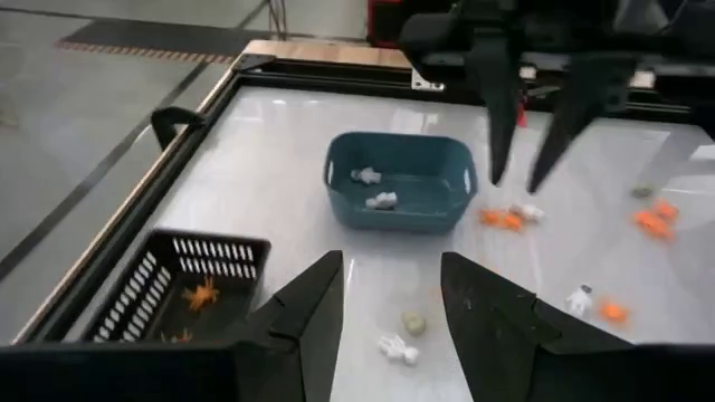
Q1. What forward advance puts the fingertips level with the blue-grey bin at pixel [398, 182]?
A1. 32.3 cm

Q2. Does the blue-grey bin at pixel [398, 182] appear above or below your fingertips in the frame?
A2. above

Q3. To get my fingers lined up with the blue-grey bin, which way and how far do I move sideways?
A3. right 3.4 cm

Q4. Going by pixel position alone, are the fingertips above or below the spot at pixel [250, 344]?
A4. above

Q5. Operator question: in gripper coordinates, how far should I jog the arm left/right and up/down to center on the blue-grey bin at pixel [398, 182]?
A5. right 3.4 cm and down 6.9 cm

